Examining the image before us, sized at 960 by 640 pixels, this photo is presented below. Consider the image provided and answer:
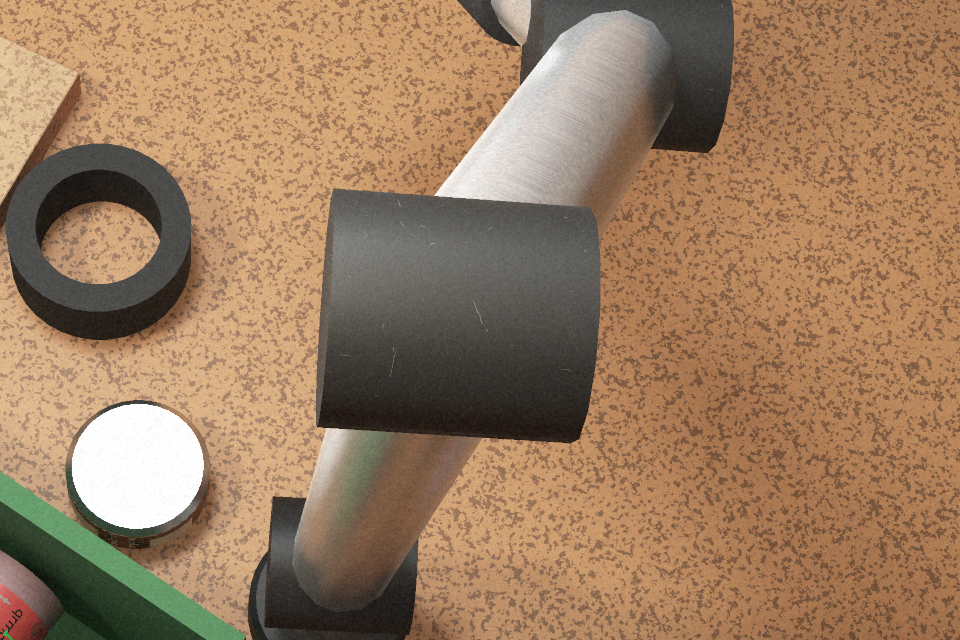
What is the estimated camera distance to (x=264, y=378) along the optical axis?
1.39 m

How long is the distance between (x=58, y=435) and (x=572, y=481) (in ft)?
1.04

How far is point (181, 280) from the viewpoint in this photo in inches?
54.53

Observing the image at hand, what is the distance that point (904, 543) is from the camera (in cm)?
140.6

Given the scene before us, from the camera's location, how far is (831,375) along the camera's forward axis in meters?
1.44

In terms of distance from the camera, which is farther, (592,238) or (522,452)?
(522,452)

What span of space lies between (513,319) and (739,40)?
90.1cm

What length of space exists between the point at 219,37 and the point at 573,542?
15.99 inches

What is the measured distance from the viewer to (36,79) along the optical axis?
1413 mm

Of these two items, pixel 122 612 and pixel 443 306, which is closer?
pixel 443 306

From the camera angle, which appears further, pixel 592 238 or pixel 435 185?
pixel 435 185

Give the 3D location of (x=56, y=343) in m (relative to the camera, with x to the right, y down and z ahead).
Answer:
(-0.261, 0.014, 1.384)

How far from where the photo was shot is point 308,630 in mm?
1282

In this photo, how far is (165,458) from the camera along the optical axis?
1.33 metres

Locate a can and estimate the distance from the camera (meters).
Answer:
[138,474], 1.324 meters

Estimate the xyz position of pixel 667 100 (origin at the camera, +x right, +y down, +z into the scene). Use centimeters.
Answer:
(7.5, -8.8, 90.0)

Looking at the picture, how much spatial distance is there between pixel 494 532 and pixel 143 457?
0.718 feet

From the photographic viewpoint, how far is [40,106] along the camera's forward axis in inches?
55.36
